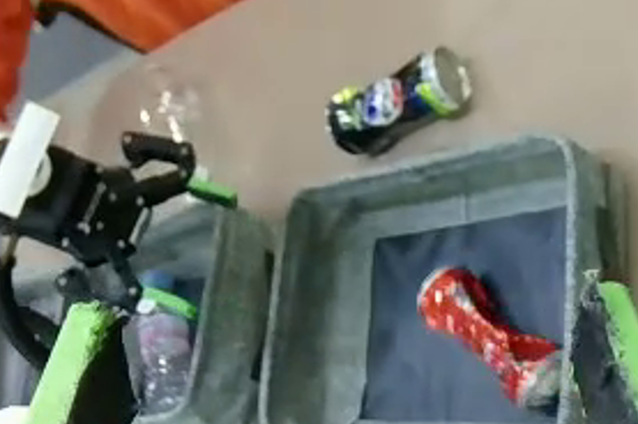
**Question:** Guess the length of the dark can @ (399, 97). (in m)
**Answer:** 0.136 meters

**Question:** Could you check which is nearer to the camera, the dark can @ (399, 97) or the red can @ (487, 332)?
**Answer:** The red can

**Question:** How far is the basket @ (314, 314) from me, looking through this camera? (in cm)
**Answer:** 72.8 centimeters

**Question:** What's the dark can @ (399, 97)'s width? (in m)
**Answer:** 0.056 meters

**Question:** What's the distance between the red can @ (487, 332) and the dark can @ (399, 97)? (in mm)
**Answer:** 234 millimeters

